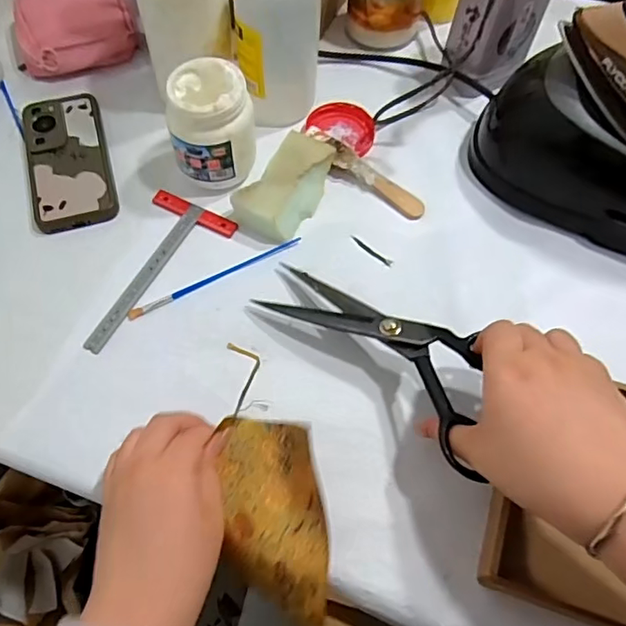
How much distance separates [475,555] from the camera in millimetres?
382

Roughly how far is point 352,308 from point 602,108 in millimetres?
255

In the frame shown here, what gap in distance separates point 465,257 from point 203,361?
0.250 m

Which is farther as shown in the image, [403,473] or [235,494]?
[403,473]

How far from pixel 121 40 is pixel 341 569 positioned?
1.867 feet

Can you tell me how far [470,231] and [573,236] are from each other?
0.094m

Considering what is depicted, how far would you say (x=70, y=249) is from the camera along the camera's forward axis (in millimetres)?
497

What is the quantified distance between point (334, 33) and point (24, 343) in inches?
19.02

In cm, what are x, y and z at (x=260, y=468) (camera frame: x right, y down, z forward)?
(-3.8, 11.2, 37.9)

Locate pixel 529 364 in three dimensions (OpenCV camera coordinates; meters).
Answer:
(0.130, 0.032, 0.340)

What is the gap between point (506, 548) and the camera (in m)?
0.376

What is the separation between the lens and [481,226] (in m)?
0.516

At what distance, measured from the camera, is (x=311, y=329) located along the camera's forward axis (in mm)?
458

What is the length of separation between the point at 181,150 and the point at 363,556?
1.216ft

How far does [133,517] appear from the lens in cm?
31.5

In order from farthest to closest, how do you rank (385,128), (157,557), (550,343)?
(385,128)
(550,343)
(157,557)

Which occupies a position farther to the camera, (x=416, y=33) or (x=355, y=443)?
(x=416, y=33)

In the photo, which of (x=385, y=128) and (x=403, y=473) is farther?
(x=385, y=128)

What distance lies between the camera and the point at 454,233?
20.18 inches

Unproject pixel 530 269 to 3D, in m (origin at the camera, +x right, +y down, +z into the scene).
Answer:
(0.190, -0.036, 0.499)

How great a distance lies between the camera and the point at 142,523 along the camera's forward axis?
314 mm

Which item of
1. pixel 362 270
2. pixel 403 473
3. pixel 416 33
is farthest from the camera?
pixel 416 33

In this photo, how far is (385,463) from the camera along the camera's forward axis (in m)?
0.413
